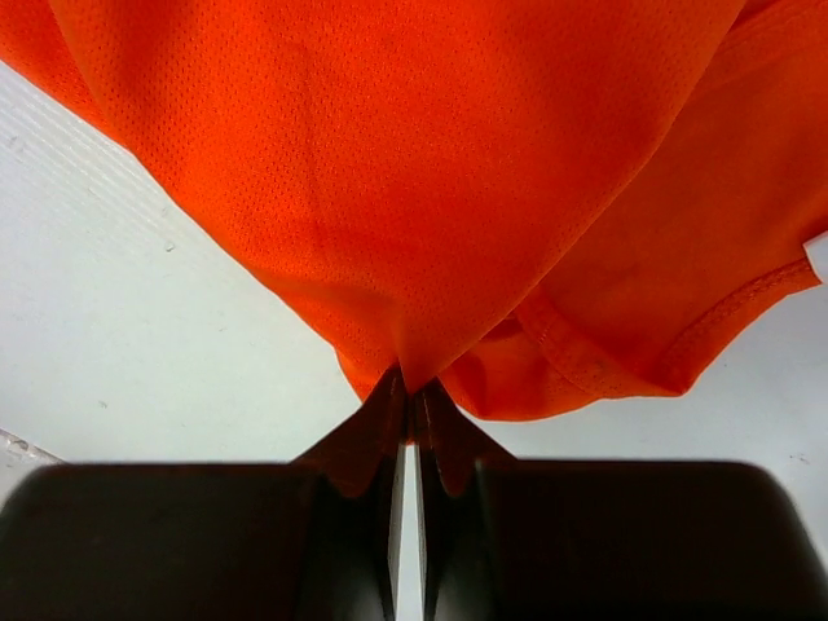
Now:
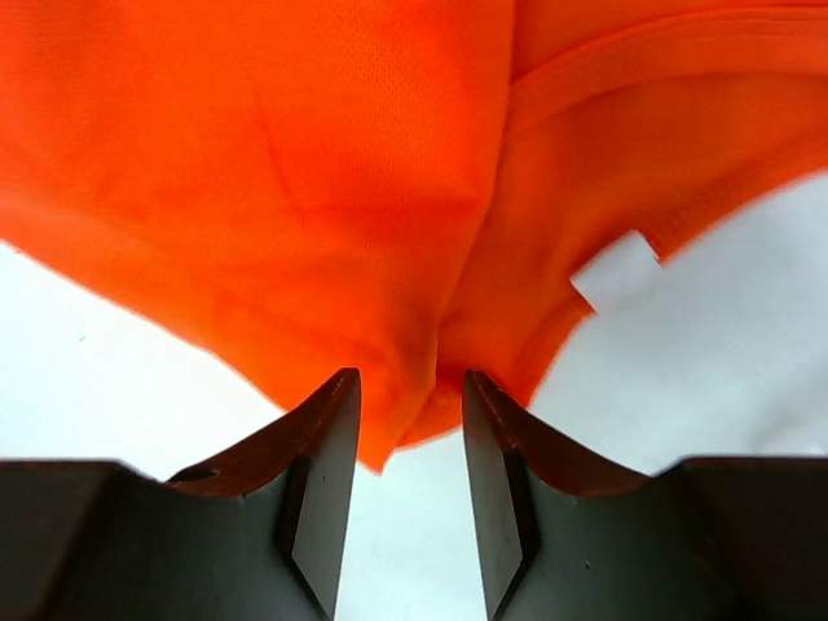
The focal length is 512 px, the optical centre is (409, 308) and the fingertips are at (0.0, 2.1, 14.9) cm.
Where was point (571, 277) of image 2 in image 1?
[805, 243]
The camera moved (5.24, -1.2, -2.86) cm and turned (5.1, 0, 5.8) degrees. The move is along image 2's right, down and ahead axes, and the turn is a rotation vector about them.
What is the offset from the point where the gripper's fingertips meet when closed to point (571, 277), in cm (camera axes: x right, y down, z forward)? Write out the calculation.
Same point in image 1: (805, 243)
Lens distortion: small
Without the rotation = (805, 243) rotated by (-5.1, 0, -5.8) degrees = (795, 250)
Parallax in x = 795 - 571 = 224 px
Pixels from centre = 795 - 409 = 386 px
Depth = (focal length * move right - pixels from centre * move ahead) / parallax = (512 * 5.24 - 386 * (-2.86)) / 224 = (2682.88 - (-1103.96)) / 224 = 3786.84 / 224 = 16.9 cm
Right of the camera = (x - centre x) * depth / focal length = (571 - 409) * 16.9 / 512 = 5.3 cm
Down from the camera = (y - centre y) * depth / focal length = (277 - 308) * 16.9 / 512 = -1.0 cm
From the fingertips = (right, down, depth) - fingertips = (5.3, -1.0, 16.9) - (0.0, 2.1, 14.9) = (5.3, -3.1, 2.0) cm
Between the fingers? no
